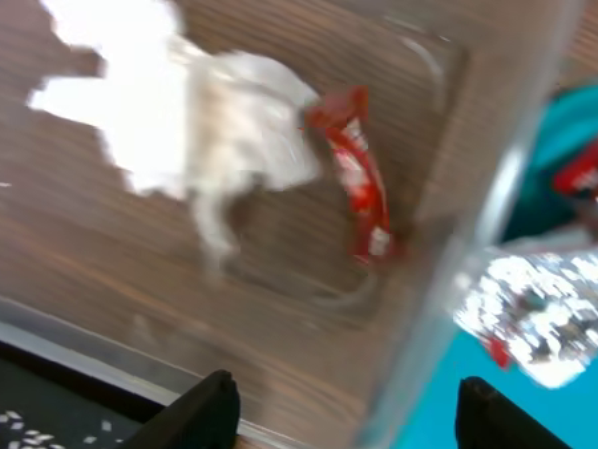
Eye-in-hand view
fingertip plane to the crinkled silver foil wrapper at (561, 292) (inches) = 4
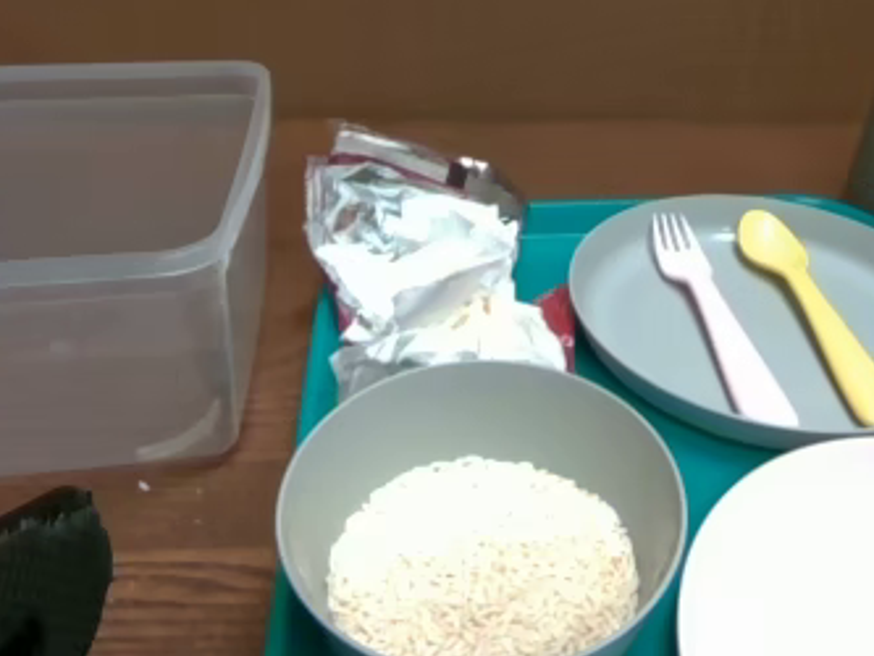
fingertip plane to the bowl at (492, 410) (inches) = 7
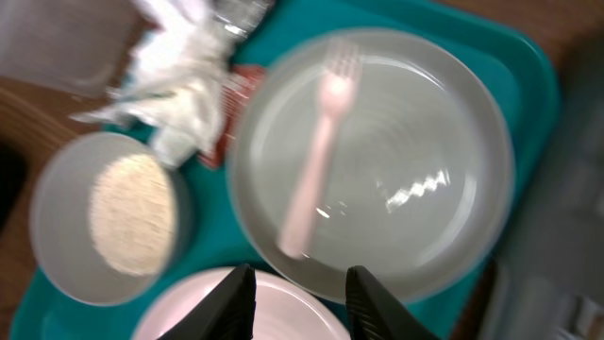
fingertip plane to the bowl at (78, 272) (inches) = 4
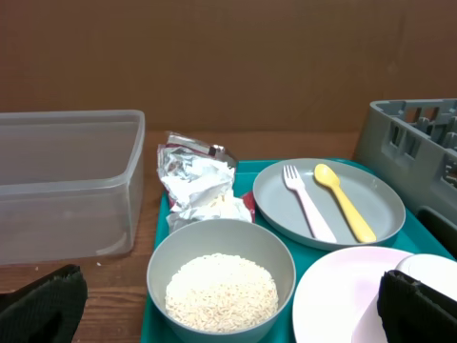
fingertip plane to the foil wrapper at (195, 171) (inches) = 11
